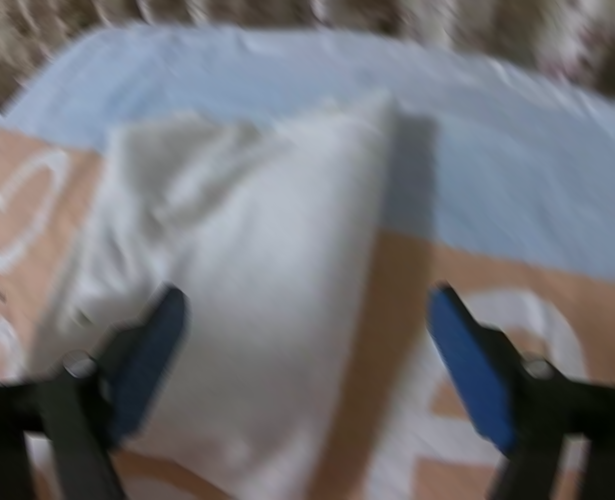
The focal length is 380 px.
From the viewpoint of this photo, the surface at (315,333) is 195 mm away.
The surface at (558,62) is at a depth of 433 mm.
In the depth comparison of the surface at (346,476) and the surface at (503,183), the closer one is the surface at (346,476).
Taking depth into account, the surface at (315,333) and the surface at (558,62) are 555 mm apart.
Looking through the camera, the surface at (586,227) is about 242 mm away.
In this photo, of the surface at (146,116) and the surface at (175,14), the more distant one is the surface at (175,14).
